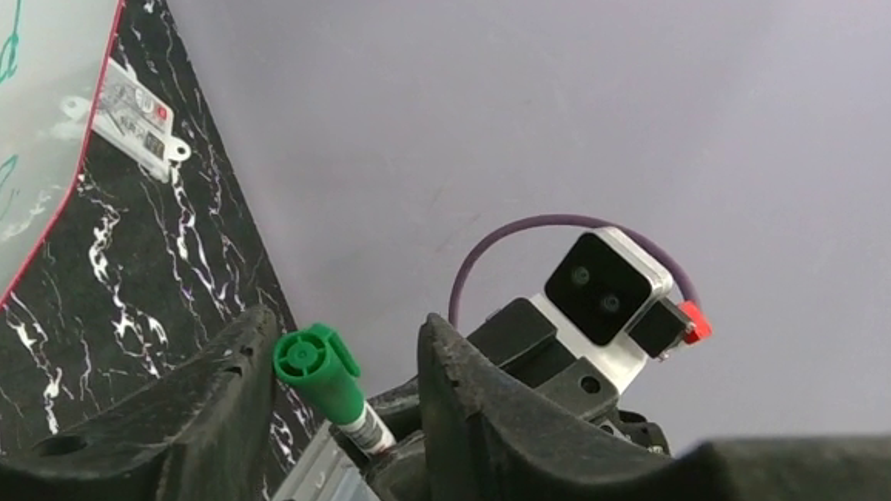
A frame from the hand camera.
- how much to nudge the hand left or right for the small green plastic cap located at [315, 361]
Roughly is fine.
- Left 5 mm.
- I'd like the distance from the camera to the small green plastic cap located at [315, 361]. Roughly is fine.
- Approx. 132 mm.
